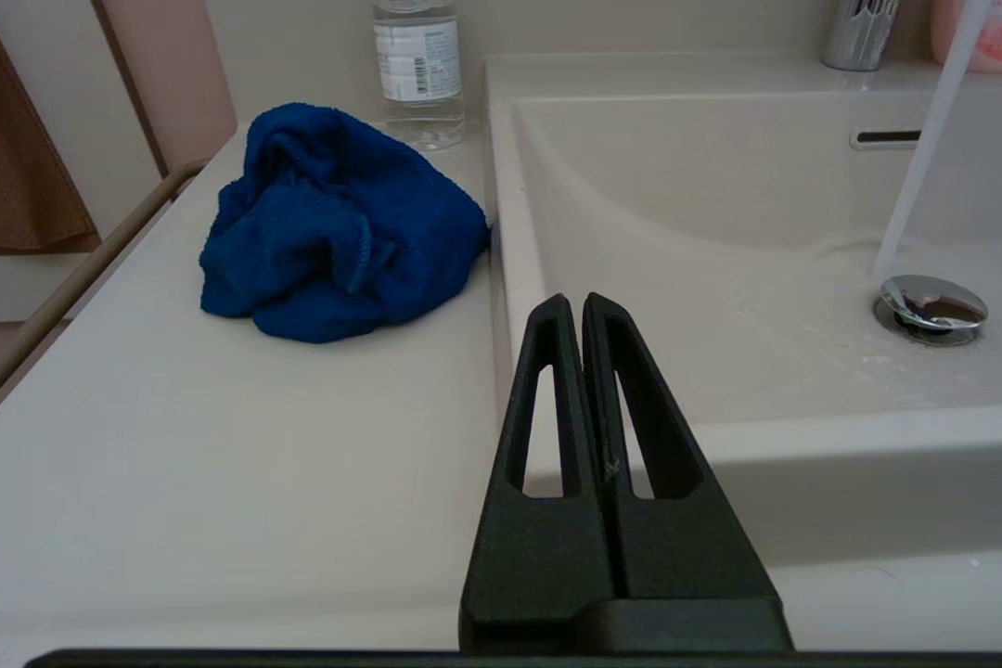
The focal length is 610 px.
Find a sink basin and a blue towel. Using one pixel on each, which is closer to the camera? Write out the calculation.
Sink basin: at (639, 131), depth ≈ 45.1 cm
Blue towel: at (347, 242), depth ≈ 25.9 cm
Depths: 25.9 < 45.1
Closer to the camera: blue towel
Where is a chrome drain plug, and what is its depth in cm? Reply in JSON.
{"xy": [928, 309], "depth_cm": 42.2}
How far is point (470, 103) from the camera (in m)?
0.532
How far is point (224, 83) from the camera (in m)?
0.546
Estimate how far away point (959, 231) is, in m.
0.495
